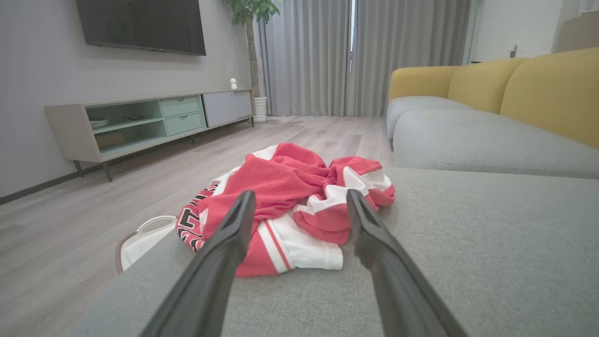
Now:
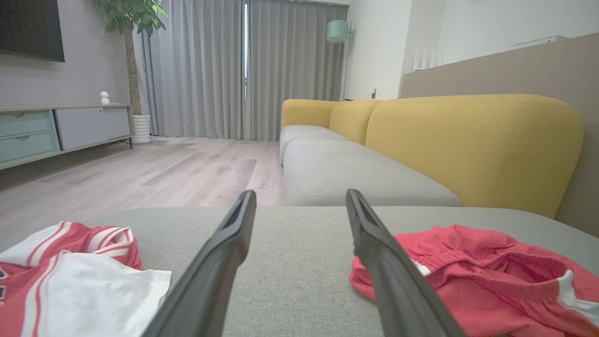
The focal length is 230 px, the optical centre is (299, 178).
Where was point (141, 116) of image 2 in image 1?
[259, 98]
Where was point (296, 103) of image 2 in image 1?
[408, 72]
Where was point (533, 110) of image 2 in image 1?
out of view
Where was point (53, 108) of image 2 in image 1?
[201, 93]
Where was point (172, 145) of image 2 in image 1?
[284, 123]
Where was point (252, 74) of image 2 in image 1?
[359, 47]
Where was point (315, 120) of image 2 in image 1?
[429, 91]
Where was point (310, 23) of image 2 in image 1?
out of view
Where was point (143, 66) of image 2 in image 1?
[260, 53]
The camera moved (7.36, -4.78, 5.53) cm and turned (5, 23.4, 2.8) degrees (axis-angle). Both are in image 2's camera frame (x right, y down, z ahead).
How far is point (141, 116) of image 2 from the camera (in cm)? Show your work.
Match in image 1: (259, 98)
Lens distortion: small
With the camera's turn undone = (259, 98) rotated by (-5, -23.4, -2.8) degrees = (147, 113)
Disparity in x = 147 - 141 = 6 px, too small to triangulate
Estimated depth ≈ 276.9 cm
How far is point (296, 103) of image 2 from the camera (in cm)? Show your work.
Match in image 1: (408, 72)
Lens distortion: small
With the camera's turn undone = (408, 72) rotated by (-5, -23.4, -2.8) degrees = (301, 102)
Disparity in x = 301 - 296 = 5 px, too small to triangulate
Estimated depth ≈ 283.2 cm
